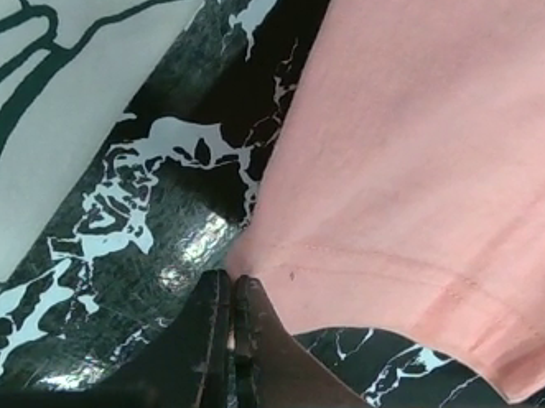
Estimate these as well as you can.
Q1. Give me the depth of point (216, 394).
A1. 3.1 inches

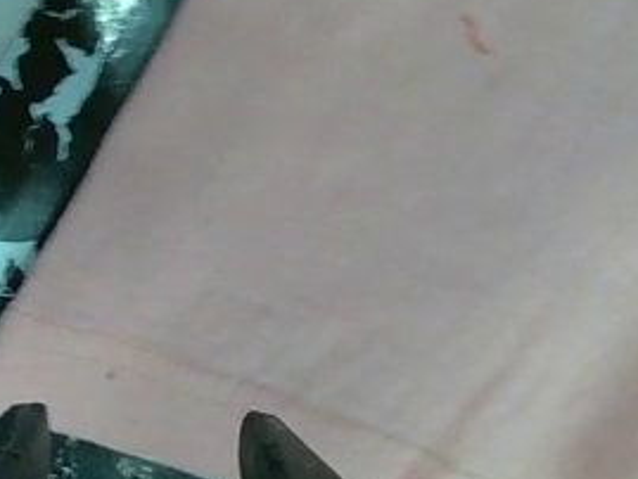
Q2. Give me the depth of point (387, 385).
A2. 8.9 inches

